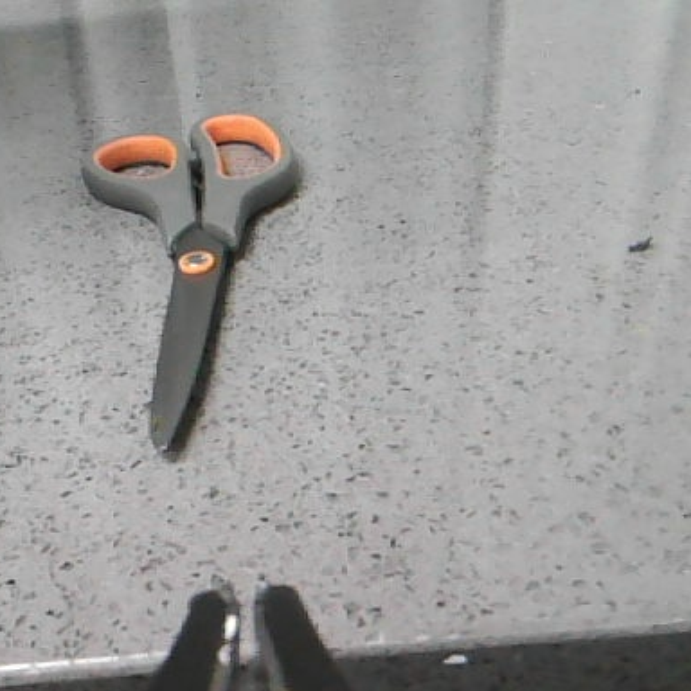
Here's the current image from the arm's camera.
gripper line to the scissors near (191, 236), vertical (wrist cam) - Up by 2.5 cm.
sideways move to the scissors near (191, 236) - Left by 1.4 cm.
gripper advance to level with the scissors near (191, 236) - 18.3 cm.
